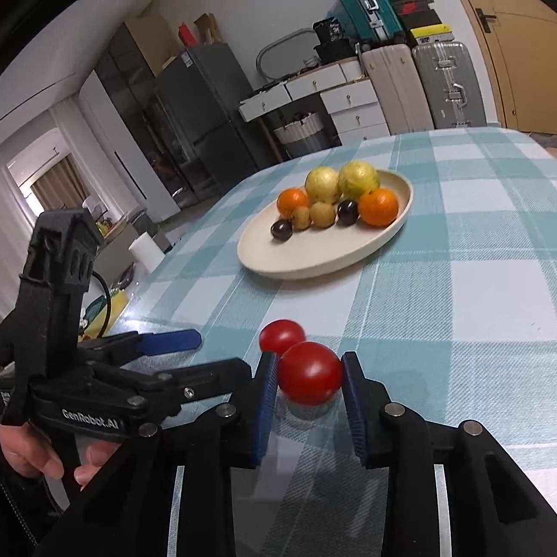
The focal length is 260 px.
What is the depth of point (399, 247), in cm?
21.7
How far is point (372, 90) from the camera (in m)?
1.192
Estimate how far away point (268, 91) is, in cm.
135.2
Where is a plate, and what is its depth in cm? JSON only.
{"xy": [313, 252], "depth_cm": 25.7}
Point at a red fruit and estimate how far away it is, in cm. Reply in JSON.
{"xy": [309, 370], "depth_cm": 11.1}
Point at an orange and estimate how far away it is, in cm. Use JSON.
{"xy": [378, 208], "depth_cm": 22.2}
